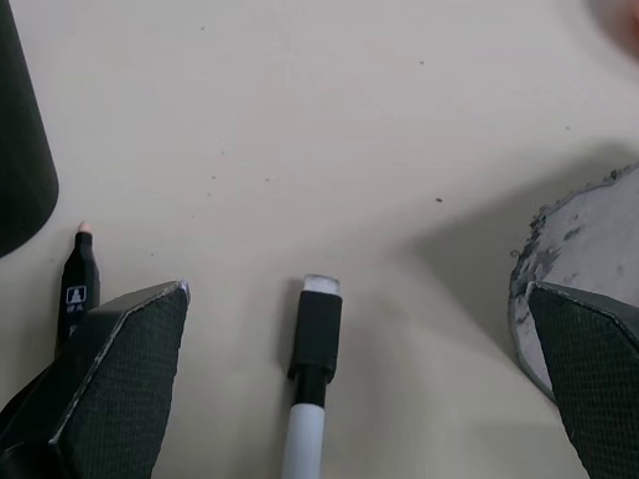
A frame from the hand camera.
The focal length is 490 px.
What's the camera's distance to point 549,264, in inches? 6 in
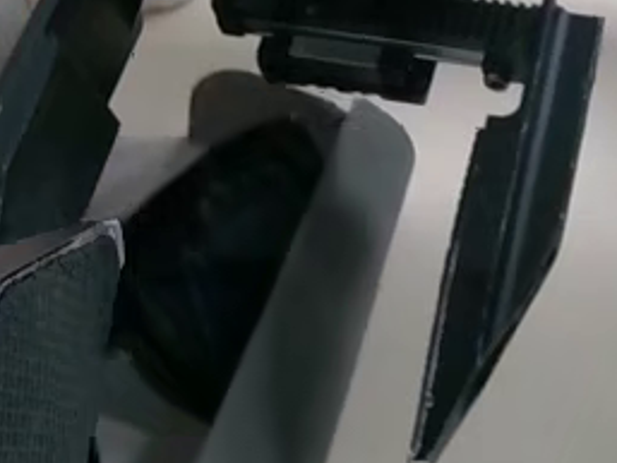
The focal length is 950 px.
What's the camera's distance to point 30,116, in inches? 6 in
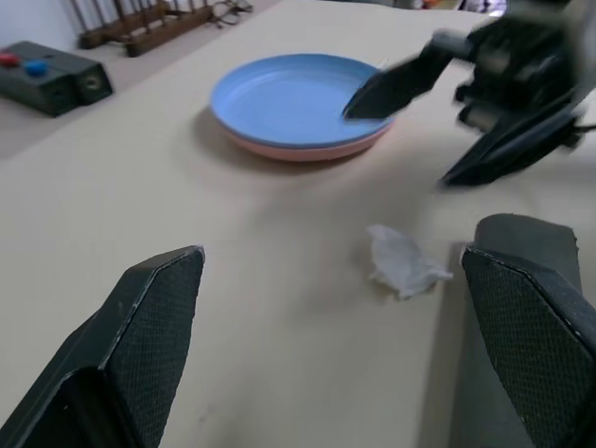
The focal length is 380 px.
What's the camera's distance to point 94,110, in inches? 18 in
